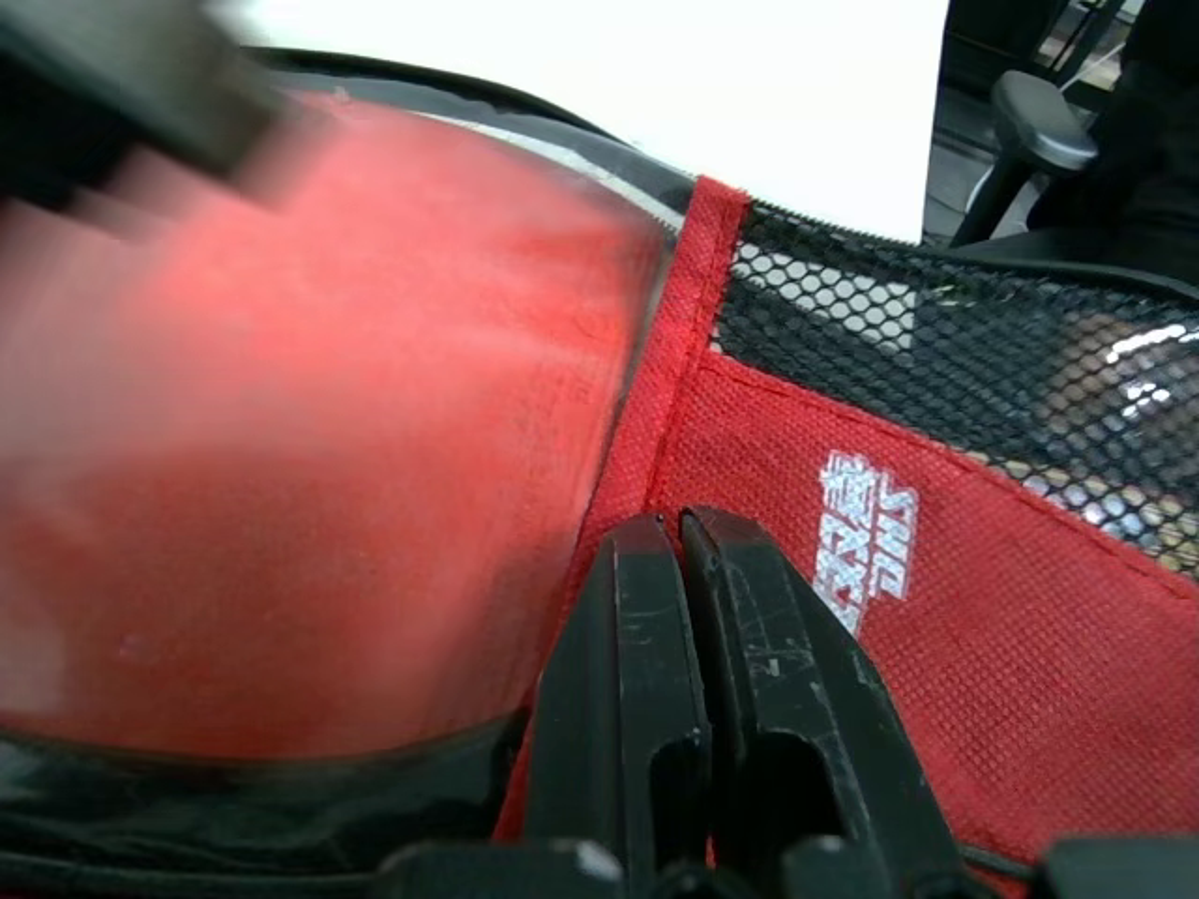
What gripper opening do I need for the white logo (cm)?
1.5
